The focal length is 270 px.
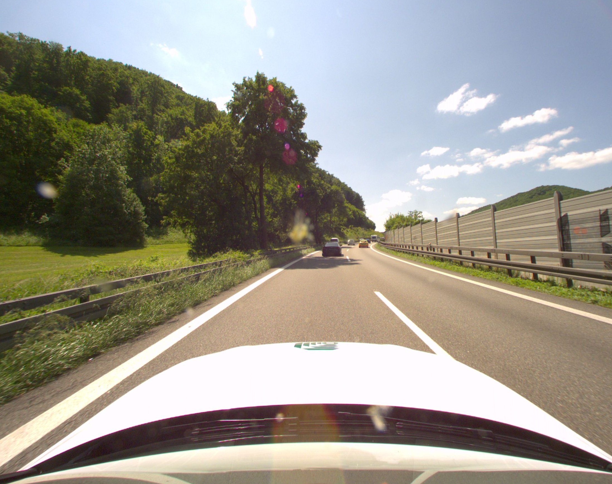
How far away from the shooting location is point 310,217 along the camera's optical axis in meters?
66.5

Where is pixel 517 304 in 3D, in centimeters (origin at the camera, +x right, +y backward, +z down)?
(500, -626, 146)

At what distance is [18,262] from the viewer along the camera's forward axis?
23.8 metres

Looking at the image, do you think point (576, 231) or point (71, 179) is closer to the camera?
point (576, 231)

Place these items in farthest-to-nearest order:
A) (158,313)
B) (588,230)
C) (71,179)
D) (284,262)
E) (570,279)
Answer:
(71,179)
(284,262)
(588,230)
(570,279)
(158,313)

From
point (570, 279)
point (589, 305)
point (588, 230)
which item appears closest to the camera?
point (589, 305)

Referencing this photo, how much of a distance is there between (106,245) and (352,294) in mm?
40423

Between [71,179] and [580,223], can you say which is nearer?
[580,223]

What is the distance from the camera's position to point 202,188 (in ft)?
72.4

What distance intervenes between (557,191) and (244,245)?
18.9 m

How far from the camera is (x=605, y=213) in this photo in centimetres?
813

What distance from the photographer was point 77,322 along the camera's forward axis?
11.9 ft

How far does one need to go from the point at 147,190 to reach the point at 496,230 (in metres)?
63.7

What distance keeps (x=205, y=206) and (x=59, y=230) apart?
82.0 ft

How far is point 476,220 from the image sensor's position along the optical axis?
1554 centimetres

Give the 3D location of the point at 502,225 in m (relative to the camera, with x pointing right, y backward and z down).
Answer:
(9.78, -13.20, -0.80)

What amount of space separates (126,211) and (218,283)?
37651 mm

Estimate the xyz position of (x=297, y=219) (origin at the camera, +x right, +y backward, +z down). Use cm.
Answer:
(-153, -4892, -408)

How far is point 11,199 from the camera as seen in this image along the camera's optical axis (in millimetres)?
40456

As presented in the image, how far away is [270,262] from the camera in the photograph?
15770 millimetres

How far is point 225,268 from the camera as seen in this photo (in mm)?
8930

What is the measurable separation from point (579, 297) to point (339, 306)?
6206mm
